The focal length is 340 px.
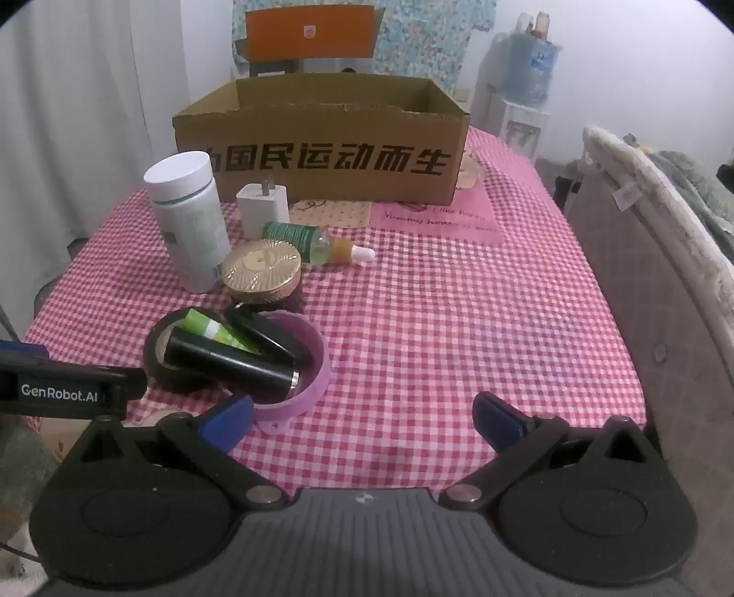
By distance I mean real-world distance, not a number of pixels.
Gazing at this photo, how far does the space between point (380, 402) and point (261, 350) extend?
0.08 meters

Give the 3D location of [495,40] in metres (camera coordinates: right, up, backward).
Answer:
(0.652, 1.369, -1.216)

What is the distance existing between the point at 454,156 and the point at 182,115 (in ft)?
0.89

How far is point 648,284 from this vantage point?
42.2cm

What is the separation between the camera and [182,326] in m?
0.17

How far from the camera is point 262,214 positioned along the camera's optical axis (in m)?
0.27

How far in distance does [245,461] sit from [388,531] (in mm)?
144

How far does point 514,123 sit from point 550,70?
35.5 centimetres

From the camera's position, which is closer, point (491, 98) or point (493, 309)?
point (493, 309)

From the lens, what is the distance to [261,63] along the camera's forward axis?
0.88 m

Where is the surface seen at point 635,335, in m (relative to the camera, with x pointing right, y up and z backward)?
(0.465, -0.038, -0.452)

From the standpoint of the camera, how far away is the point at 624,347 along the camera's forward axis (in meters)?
0.23

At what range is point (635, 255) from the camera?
459mm

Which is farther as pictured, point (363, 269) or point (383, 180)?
point (383, 180)

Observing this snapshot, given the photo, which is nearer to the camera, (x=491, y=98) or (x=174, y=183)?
(x=174, y=183)

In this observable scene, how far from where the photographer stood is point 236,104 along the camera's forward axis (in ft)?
1.35

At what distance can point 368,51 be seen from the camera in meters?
0.88

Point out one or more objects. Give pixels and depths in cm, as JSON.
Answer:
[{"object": "red-and-white checked cloth", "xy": [436, 322], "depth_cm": 24.0}, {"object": "white-capped bottle", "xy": [191, 225], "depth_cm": 20.4}, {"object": "black tube", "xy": [230, 361], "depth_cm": 16.8}, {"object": "green dropper bottle", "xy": [312, 241], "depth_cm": 25.4}, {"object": "white charger plug", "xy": [263, 207], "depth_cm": 26.7}, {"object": "open cardboard box", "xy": [321, 161], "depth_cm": 30.9}]
